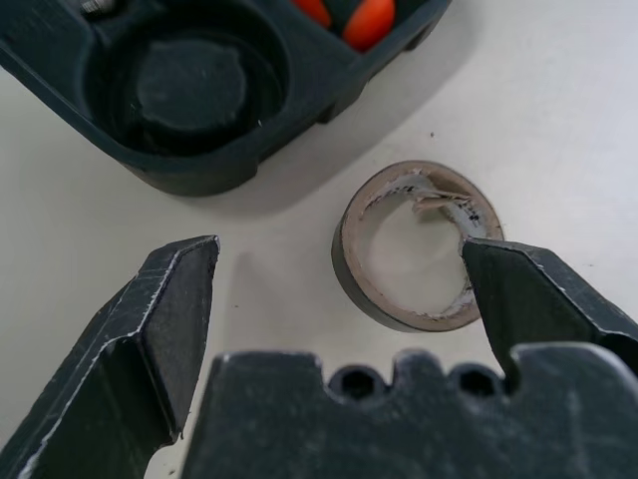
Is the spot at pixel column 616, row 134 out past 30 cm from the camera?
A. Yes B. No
B. No
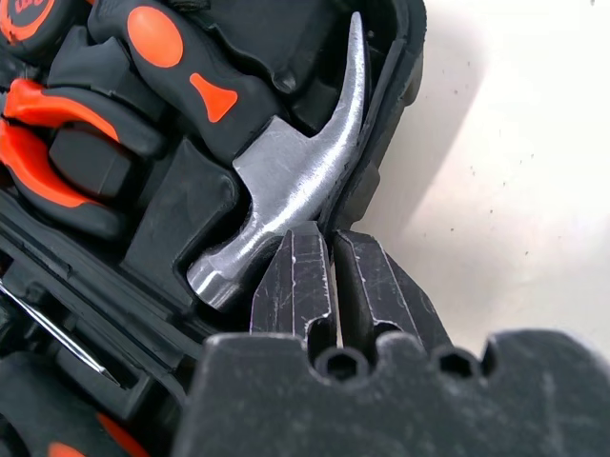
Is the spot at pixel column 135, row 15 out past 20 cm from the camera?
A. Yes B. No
B. No
